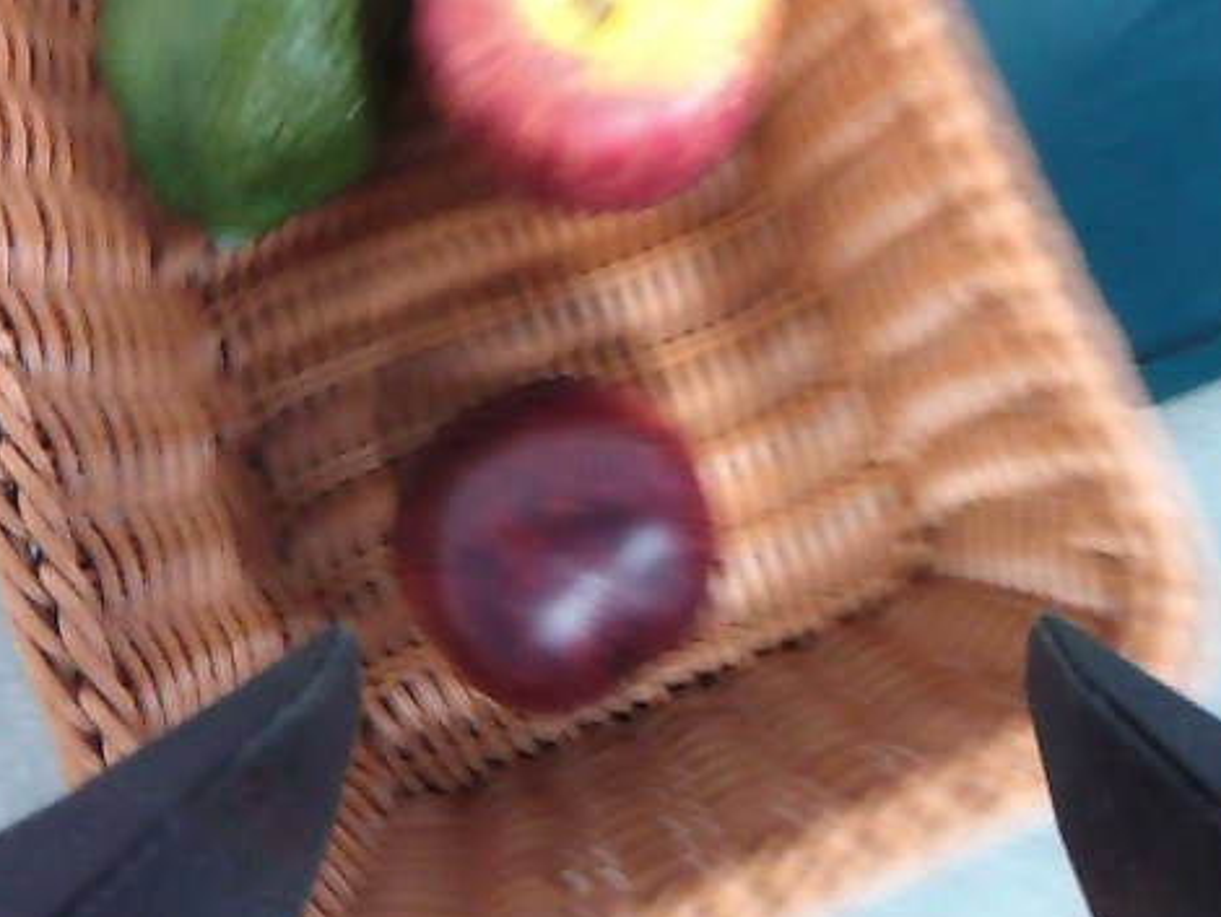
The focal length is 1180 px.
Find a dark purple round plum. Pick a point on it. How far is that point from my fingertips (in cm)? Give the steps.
Where the fingertips would meet: at (707, 656), depth ≈ 12.3 cm
Dark purple round plum: at (557, 541), depth ≈ 20.0 cm
Forward = object depth − fingertip depth = 20.0 − 12.3 = 7.7 cm
Right of the fingertips ≈ -2.5 cm
Down from the fingertips ≈ -0.1 cm
Distance = √(forward² + right² + down²) = √(7.7² + (-2.5)² + (-0.1)²) = 8.1 cm
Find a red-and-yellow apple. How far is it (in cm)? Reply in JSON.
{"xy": [596, 6], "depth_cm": 21.0}
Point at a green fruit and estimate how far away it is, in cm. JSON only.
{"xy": [245, 22], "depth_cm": 21.5}
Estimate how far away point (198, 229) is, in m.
0.257
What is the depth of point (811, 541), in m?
0.268
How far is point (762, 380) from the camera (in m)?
0.272
